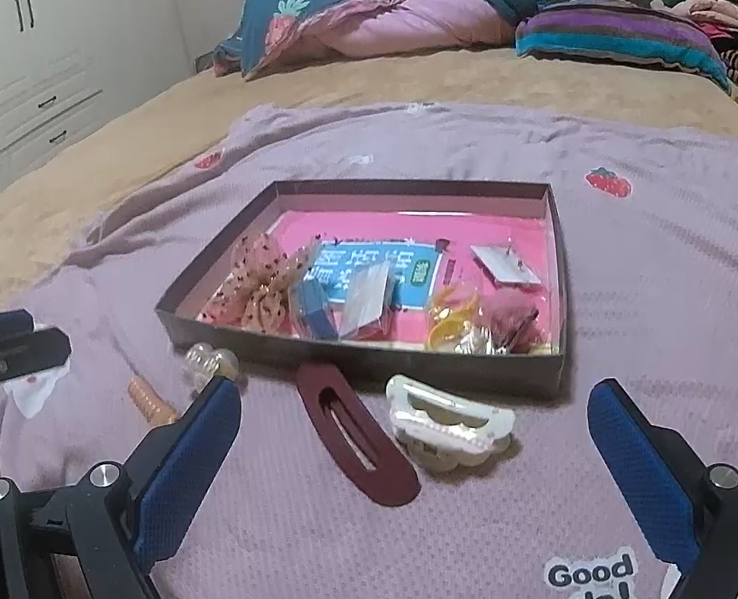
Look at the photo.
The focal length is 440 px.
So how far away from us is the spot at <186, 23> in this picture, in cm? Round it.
~237 cm
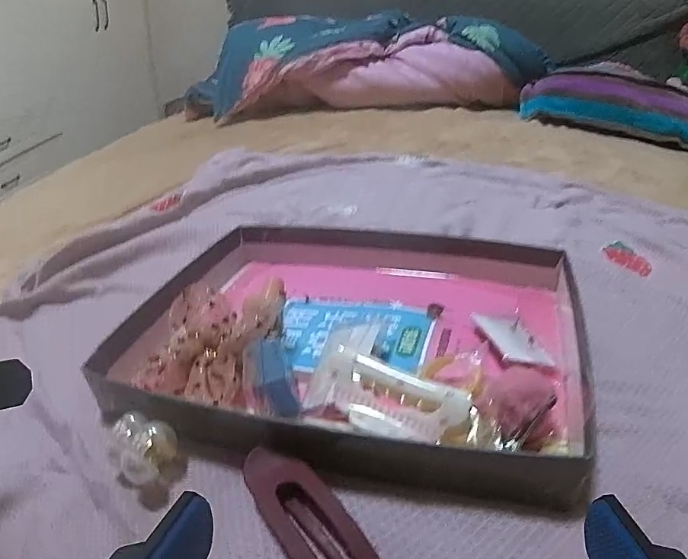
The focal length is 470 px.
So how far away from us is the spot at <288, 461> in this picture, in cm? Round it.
~22 cm
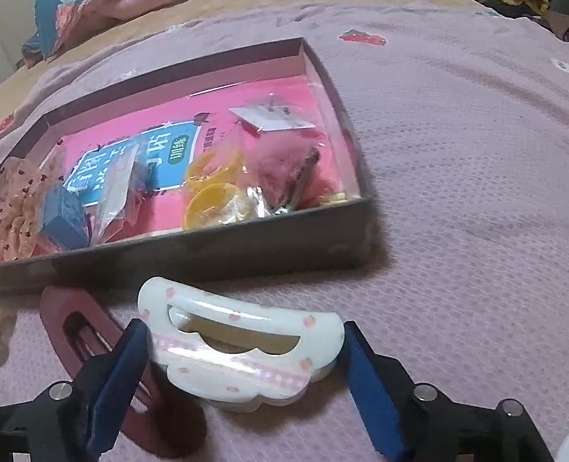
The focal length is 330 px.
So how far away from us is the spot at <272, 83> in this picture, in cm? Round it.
~28 cm
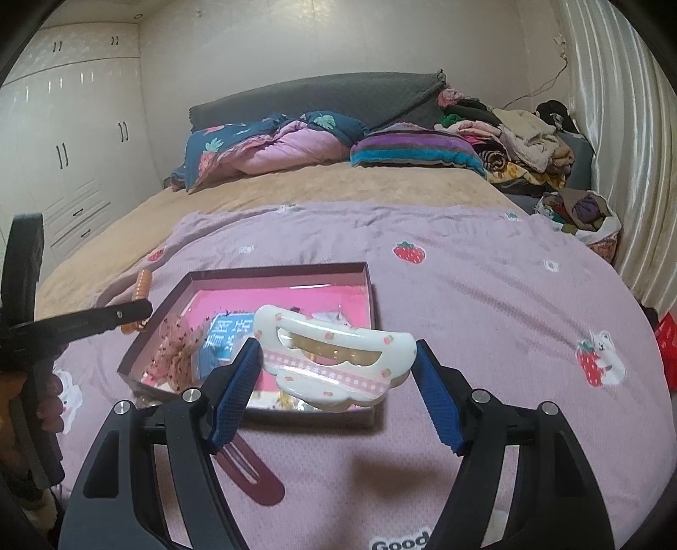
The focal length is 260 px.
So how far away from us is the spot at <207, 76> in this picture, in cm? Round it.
~167 cm
